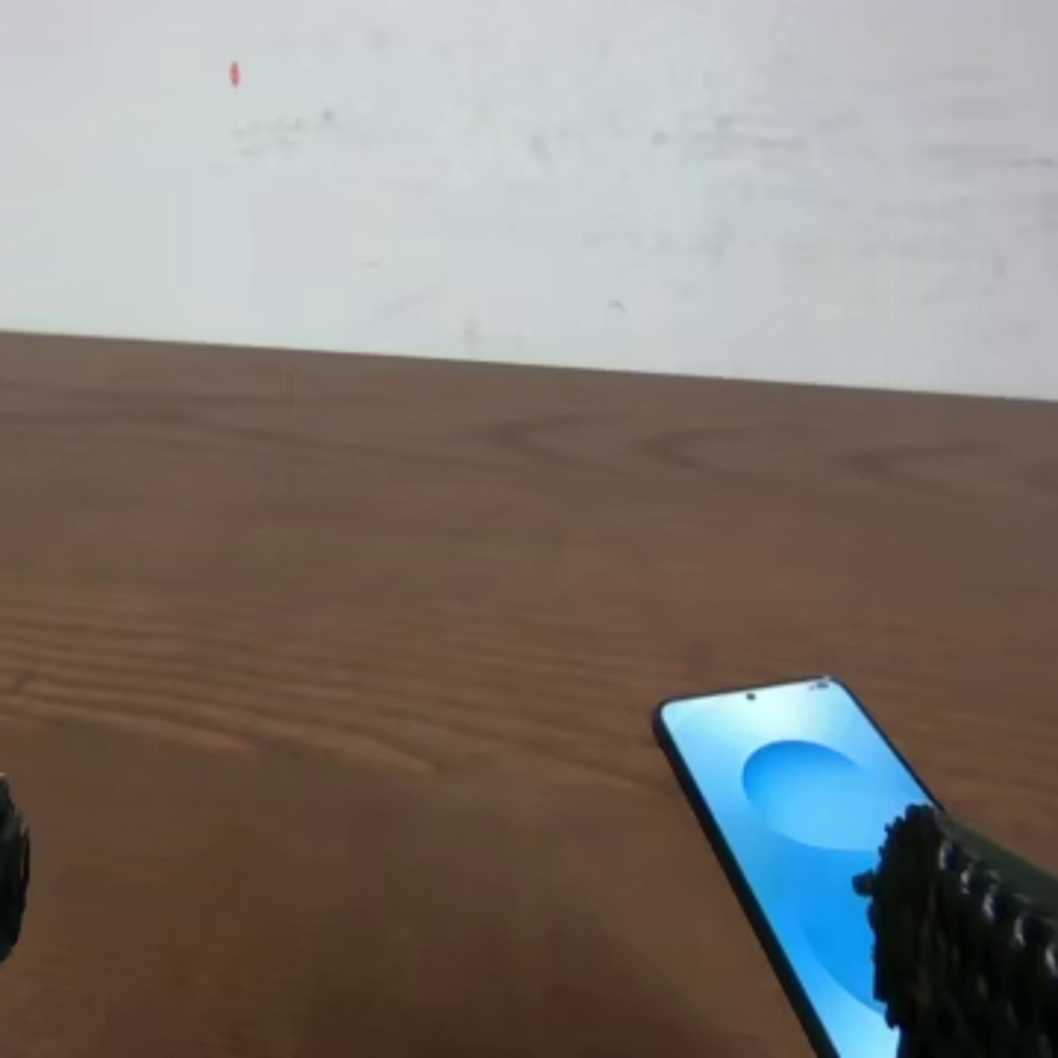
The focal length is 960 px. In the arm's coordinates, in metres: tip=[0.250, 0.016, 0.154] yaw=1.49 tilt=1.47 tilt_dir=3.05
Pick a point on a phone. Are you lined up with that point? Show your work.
Phone: at (797, 777)
Where the gripper would land if lowered straight down: below the picture
Offset right in the picture ~ 0.120 m
Offset up in the picture ~ 0.161 m
Picture right, in the arm's axes = (cos(yaw), sin(yaw)) = (cos(1.49), sin(1.49)) = (0.081, 0.997)
Picture up, in the arm's axes = (-sin(yaw), cos(yaw)) = (-0.997, 0.081)
Move = offset right * picture right + offset up * picture up = 0.120 * (0.081, 0.997) + 0.161 * (-0.997, 0.081) = (-0.151, 0.133) m
Goal = tip + move = (0.250, 0.016) + (-0.151, 0.133) = (0.099, 0.149) m
Length of the move = sqrt((-0.151)**2 + 0.133**2) = 0.201 m
Lined up (within 0.02 m)? 0.201 >= 0.02, so no
